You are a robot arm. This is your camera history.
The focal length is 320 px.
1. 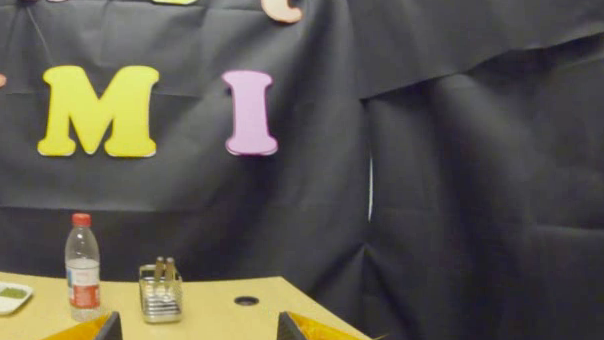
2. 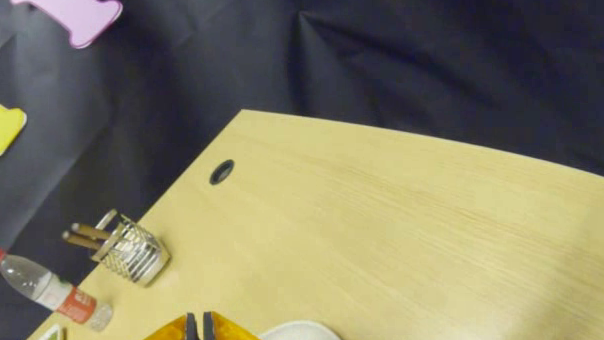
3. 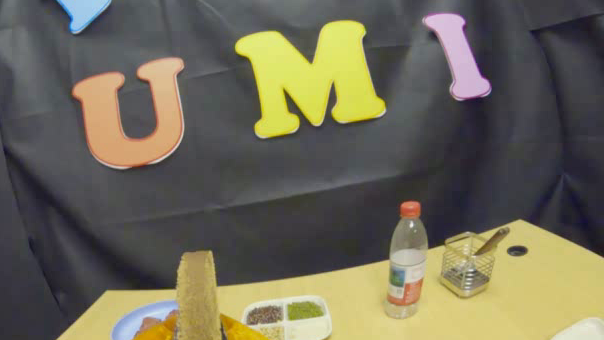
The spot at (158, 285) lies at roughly 77.6 centimetres from the camera.
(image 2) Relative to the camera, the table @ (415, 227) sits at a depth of 26.0 centimetres.
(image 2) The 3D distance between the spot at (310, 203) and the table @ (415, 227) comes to 13.2 centimetres.
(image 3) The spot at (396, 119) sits 86.5 centimetres from the camera.
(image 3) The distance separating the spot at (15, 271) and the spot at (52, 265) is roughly 12.9 centimetres.
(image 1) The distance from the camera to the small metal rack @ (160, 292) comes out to 48.8 centimetres.
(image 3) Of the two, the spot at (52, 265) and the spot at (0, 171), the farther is the spot at (52, 265).
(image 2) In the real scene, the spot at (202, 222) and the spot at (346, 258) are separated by 25.9 centimetres, point to point.
